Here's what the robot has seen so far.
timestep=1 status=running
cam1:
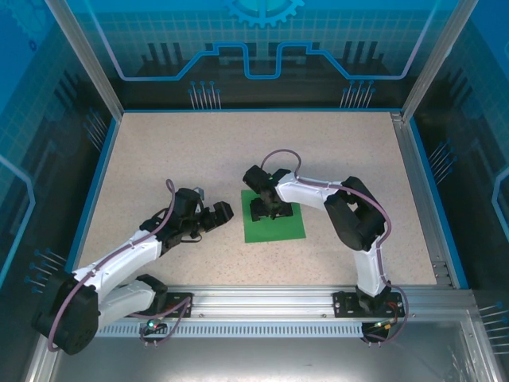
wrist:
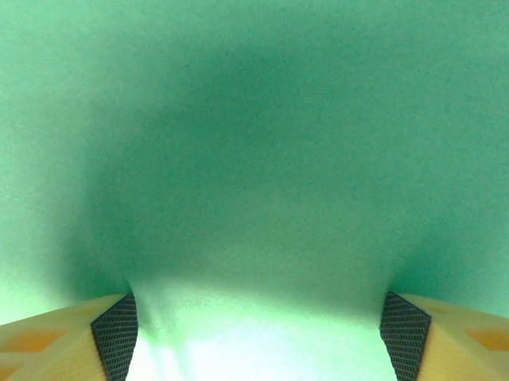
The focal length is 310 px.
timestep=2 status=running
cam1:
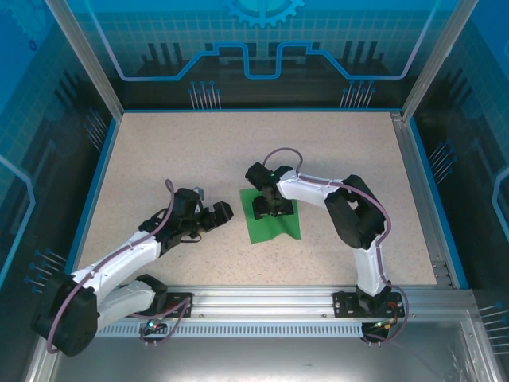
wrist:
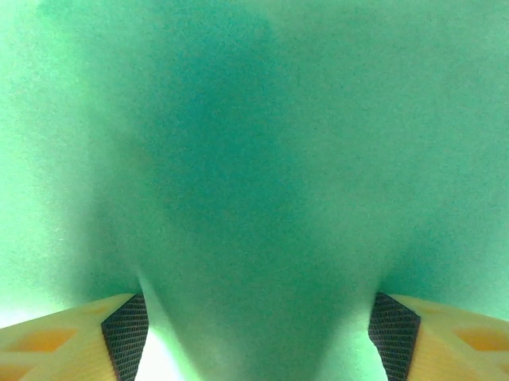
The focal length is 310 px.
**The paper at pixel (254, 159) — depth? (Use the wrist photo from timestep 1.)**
7.9 centimeters

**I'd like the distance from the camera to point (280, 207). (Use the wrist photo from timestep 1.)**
8.3 centimeters

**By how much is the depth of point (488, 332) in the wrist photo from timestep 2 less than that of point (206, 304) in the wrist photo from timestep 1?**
2.5 centimeters

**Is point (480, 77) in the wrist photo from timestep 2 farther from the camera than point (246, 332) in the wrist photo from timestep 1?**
no

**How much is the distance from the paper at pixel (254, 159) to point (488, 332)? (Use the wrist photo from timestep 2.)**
6.5 centimeters

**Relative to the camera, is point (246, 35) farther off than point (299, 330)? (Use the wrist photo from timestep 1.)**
no

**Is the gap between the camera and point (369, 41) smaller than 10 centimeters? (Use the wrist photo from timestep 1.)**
yes

